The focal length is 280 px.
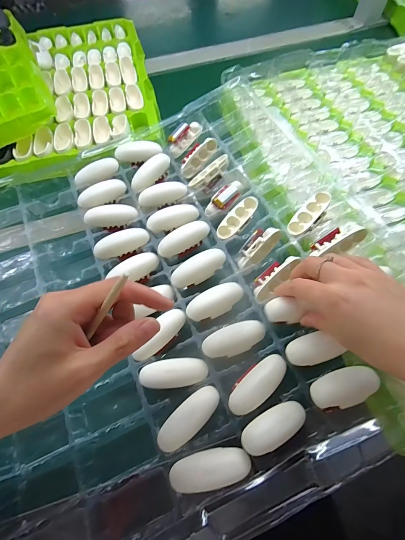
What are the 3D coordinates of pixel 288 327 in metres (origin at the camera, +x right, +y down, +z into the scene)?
(0.087, 0.058, 0.276)

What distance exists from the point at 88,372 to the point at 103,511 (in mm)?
188

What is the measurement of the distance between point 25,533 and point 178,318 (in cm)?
21.5

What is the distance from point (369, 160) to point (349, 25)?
17.85 inches

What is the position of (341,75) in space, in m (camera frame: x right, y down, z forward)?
(0.253, -0.352, 0.506)

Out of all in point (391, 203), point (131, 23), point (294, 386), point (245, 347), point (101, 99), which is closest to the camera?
point (294, 386)

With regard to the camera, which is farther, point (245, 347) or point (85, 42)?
point (85, 42)

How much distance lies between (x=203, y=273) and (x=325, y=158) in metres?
0.265

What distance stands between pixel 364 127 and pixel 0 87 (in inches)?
23.89

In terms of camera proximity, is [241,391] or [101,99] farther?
[101,99]

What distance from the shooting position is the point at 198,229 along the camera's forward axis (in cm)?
33.3

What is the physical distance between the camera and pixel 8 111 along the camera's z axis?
1.478 ft

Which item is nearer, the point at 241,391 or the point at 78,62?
the point at 241,391

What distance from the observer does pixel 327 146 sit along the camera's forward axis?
0.421 meters

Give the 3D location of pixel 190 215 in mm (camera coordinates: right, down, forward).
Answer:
(-16, -69, 354)

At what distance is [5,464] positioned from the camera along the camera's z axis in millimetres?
254

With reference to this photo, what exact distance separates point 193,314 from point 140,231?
0.415ft

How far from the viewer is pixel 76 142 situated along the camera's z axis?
0.443 m

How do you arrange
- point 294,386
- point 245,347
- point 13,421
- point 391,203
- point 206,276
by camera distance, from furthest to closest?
point 391,203 > point 206,276 > point 245,347 > point 294,386 > point 13,421

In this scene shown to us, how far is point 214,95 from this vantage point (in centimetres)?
41.4

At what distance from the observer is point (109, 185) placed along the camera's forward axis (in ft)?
1.247

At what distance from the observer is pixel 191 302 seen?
295 mm

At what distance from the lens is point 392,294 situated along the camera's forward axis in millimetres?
196
